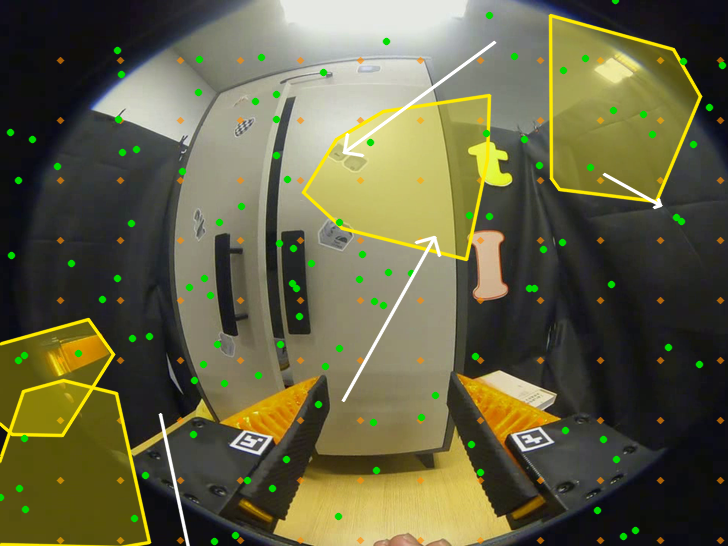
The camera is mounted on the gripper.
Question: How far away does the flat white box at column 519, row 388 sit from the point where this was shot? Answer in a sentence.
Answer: The flat white box at column 519, row 388 has a depth from the camera of 509 millimeters.

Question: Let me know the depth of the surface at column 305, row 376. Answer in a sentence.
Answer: The surface at column 305, row 376 is at a depth of 295 millimeters.

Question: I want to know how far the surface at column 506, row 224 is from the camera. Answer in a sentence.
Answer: The z-distance from the camera to the surface at column 506, row 224 is 885 millimeters.

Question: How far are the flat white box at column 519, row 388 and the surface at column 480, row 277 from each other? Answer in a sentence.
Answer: The estimated distance from the surface at column 480, row 277 to the flat white box at column 519, row 388 is 497 millimeters.

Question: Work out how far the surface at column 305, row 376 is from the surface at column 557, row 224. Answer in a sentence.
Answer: The surface at column 305, row 376 and the surface at column 557, row 224 sit about 1080 millimeters from each other.

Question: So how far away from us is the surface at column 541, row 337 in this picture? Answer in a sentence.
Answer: The camera depth at the surface at column 541, row 337 is 780 millimeters.

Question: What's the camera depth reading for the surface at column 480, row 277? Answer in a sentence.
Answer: The image puts the surface at column 480, row 277 at a depth of 856 millimeters.

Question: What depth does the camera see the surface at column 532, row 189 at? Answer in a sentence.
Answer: Looking through the camera, the surface at column 532, row 189 is about 885 millimeters away.

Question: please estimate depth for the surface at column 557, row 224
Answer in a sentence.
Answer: The surface at column 557, row 224 is at a depth of 758 millimeters.

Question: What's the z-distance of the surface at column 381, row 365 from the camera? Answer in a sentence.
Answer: The depth of the surface at column 381, row 365 is 303 millimeters.

